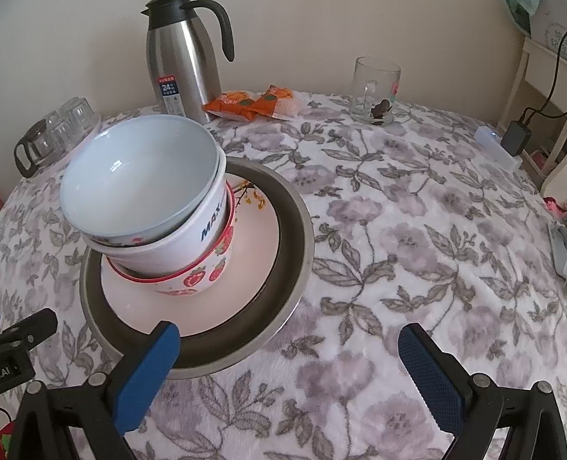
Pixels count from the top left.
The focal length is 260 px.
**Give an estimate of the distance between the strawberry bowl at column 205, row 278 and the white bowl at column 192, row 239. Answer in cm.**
Approximately 4.7 centimetres.

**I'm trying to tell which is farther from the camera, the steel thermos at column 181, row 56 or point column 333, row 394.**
The steel thermos at column 181, row 56.

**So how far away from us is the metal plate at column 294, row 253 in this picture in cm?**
Approximately 21.0 centimetres.

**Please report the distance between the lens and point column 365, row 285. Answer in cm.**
Approximately 25.1 centimetres.

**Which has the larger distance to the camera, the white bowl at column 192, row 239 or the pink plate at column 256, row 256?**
The pink plate.

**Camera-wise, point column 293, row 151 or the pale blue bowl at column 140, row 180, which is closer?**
The pale blue bowl at column 140, row 180.

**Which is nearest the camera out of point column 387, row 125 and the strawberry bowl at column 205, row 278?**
The strawberry bowl at column 205, row 278.

